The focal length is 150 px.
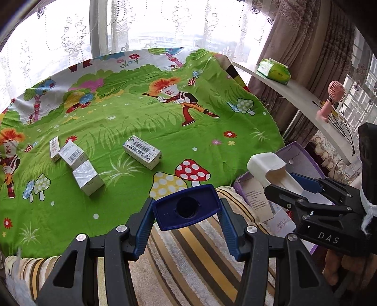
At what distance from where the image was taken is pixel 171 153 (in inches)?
11.24

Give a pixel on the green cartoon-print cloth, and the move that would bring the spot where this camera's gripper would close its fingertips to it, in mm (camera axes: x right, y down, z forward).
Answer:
[141,117], offset (-114, -150, 217)

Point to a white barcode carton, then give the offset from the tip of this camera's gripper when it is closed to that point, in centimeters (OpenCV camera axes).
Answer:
(70, 156), offset (-21.2, -4.7, 7.6)

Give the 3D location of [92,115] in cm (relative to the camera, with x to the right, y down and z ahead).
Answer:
(-27.3, -13.9, 34.5)

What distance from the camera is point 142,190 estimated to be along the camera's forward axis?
23.2 cm

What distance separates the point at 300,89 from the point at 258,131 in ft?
2.023

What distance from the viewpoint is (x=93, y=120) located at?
0.330 meters

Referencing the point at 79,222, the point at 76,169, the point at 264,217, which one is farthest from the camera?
the point at 264,217

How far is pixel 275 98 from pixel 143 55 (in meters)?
1.016

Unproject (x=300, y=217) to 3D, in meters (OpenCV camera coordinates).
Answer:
(0.095, 0.046, 0.086)

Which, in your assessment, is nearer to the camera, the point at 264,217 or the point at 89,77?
the point at 264,217

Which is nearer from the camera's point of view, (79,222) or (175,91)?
(79,222)

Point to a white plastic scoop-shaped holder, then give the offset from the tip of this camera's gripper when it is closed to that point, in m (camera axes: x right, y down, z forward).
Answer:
(267,168), offset (0.097, -0.029, 0.022)

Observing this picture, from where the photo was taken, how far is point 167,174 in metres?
0.256

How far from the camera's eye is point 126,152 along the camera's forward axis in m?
0.267

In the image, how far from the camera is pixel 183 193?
0.105 m

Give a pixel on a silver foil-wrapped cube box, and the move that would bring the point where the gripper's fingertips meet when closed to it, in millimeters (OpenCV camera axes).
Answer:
[87,179], offset (-156, -8, 63)

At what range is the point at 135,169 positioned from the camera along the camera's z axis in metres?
0.254

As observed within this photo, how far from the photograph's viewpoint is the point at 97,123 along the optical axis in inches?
12.73

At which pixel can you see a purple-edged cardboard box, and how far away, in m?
(297, 158), 0.375 m

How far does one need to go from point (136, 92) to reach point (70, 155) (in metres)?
0.311

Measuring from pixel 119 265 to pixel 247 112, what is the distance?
45.3cm

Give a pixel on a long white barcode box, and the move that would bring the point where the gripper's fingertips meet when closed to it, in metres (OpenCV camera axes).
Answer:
(142, 152), offset (-0.077, -0.054, 0.117)
